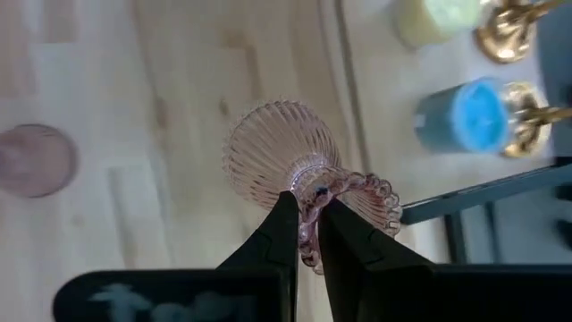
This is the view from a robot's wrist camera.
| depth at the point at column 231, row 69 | 0.330m. |
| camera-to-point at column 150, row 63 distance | 0.304m. |
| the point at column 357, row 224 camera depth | 0.079m. |
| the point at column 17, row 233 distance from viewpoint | 0.266m. |
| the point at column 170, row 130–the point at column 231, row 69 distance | 0.096m. |
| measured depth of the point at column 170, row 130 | 0.309m. |
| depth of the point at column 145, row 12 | 0.304m. |
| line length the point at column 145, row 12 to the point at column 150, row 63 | 0.053m. |
